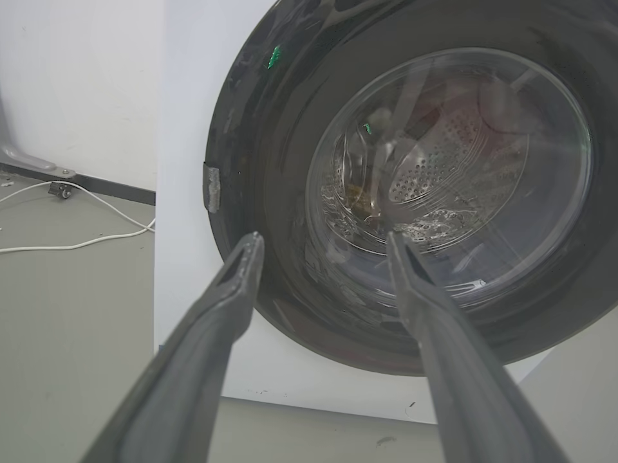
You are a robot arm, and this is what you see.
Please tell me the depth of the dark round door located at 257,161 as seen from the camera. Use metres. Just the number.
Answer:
0.315
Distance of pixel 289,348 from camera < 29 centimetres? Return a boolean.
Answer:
false
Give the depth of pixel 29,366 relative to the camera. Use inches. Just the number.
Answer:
23.7
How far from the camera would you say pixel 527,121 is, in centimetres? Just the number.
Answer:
31.9
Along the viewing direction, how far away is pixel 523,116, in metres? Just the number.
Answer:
0.316
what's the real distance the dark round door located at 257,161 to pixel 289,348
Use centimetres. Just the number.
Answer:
32.8
